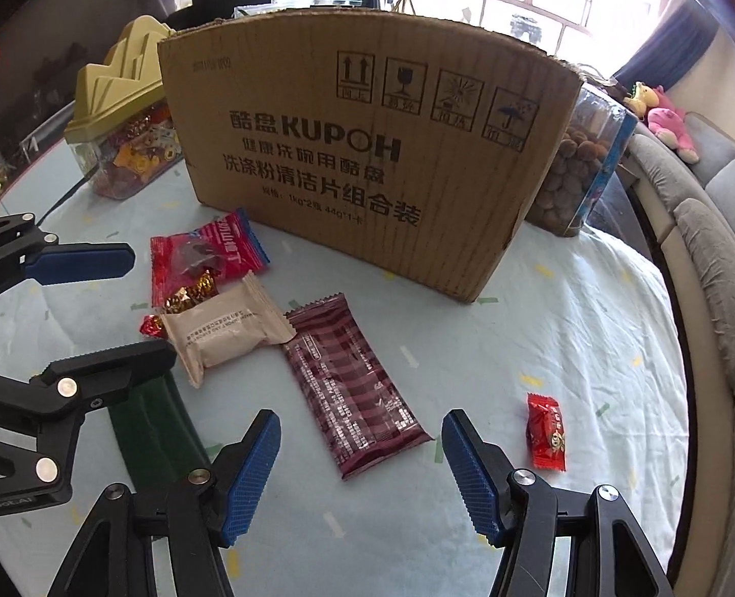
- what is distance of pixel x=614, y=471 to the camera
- 5.0 inches
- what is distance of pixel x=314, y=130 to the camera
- 5.4 inches
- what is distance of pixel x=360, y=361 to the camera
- 6.1 inches
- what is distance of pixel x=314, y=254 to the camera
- 8.1 inches
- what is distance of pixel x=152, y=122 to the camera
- 9.0 inches
